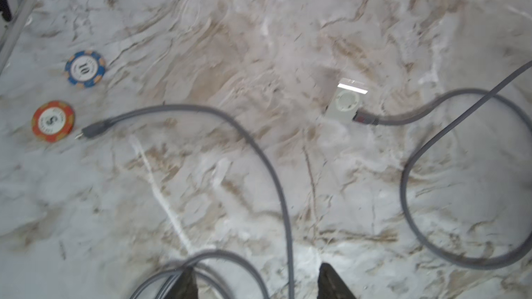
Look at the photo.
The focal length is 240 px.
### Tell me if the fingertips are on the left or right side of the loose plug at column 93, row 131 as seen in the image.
Right

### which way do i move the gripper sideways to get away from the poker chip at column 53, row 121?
Right

